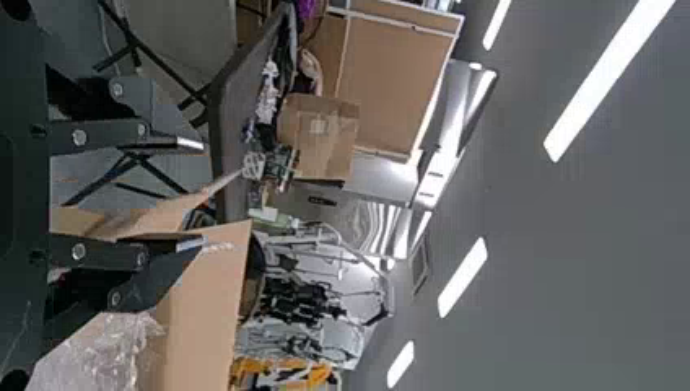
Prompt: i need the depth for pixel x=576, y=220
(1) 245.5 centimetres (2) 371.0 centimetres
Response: (1) 245.5 centimetres

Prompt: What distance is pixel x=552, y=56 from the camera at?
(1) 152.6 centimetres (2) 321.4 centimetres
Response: (2) 321.4 centimetres

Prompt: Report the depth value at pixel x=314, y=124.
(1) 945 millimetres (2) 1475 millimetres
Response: (2) 1475 millimetres

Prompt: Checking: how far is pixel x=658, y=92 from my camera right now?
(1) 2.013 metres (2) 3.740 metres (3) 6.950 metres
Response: (1) 2.013 metres

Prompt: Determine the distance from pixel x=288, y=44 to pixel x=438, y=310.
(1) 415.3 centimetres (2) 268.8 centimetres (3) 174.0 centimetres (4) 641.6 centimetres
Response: (1) 415.3 centimetres

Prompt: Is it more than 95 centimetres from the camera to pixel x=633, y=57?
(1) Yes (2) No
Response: (1) Yes

